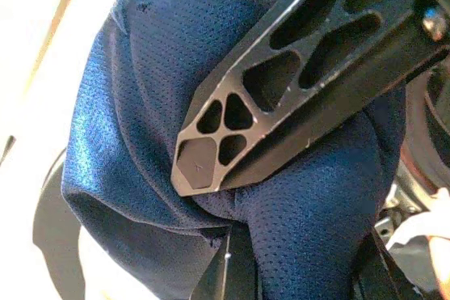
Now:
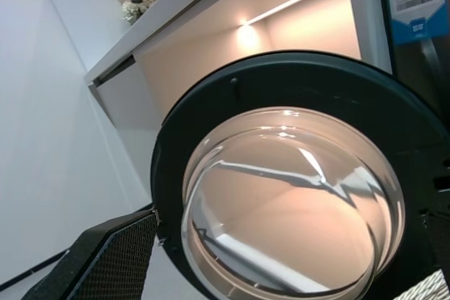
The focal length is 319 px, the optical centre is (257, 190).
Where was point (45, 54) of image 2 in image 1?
out of view
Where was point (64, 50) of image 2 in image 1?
out of view
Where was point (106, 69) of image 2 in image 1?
out of view
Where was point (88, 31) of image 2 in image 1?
out of view
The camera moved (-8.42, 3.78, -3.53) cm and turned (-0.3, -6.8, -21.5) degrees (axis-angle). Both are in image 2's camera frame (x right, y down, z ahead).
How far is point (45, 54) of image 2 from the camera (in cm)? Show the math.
Same point in image 1: out of view, so can't triangulate
Depth by eye ≈ 145.6 cm
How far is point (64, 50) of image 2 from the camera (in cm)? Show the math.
Same point in image 1: out of view, so can't triangulate
Depth by eye ≈ 148.7 cm
